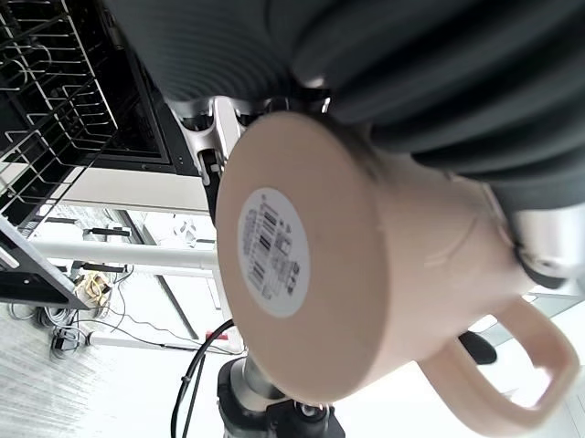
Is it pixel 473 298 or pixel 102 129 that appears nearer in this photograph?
pixel 473 298

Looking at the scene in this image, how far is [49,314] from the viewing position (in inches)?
39.49

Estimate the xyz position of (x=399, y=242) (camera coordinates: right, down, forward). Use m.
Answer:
(0.026, 0.002, 0.072)

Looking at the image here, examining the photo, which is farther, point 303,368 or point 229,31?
point 303,368

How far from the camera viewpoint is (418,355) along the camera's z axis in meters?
0.085

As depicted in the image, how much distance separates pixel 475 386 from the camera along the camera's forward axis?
3.34 inches

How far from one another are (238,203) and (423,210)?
63 millimetres

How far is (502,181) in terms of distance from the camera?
0.061 m

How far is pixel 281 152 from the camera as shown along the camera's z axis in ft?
0.269

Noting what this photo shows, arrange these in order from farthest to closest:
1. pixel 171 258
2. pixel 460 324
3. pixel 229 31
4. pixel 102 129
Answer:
pixel 171 258 → pixel 102 129 → pixel 460 324 → pixel 229 31

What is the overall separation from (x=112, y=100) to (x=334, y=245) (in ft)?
1.939

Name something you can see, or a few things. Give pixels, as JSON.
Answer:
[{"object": "rack", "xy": [54, 109]}]

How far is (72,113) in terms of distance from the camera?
1.659 feet

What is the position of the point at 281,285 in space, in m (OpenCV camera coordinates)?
(-0.005, 0.018, 0.096)

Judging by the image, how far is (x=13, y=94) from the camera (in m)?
0.421

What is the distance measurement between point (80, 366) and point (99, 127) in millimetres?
1115

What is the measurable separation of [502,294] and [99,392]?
5.602 ft

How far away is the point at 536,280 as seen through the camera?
0.084 meters
